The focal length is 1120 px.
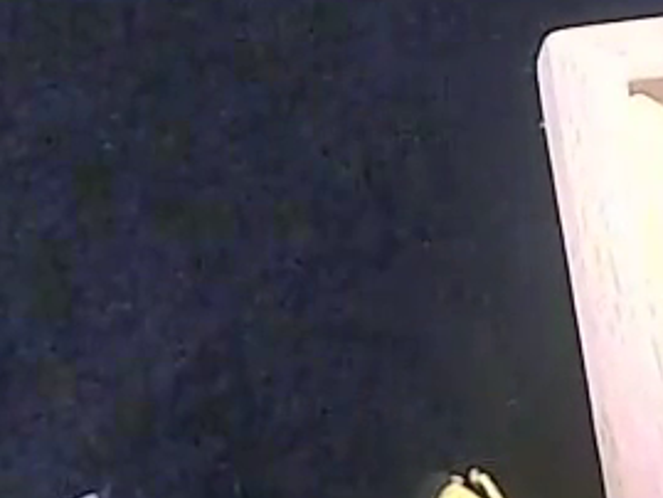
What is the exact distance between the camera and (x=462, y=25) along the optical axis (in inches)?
7.07

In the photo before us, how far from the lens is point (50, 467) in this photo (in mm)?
151

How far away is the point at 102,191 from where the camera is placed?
0.550 ft

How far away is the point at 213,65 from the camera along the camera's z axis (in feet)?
0.578

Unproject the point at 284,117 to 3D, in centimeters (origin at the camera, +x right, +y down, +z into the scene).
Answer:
(-0.7, -2.0, 17.3)

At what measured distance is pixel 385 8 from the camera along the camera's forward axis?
18.1 centimetres

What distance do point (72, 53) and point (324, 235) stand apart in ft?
0.165

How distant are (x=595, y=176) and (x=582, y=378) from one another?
3.0 centimetres

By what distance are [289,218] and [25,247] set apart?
4.0cm

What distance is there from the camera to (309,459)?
0.502 ft

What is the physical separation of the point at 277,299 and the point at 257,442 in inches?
0.83

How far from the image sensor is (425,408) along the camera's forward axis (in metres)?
0.156

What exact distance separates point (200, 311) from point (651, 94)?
2.85 inches

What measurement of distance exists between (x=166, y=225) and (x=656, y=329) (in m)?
0.070

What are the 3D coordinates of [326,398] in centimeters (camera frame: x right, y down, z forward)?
(-0.1, 2.1, 15.6)

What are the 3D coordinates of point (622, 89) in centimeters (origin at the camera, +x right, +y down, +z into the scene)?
(4.1, -2.2, 17.2)

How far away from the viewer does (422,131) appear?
0.565 ft

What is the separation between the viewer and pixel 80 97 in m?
0.174
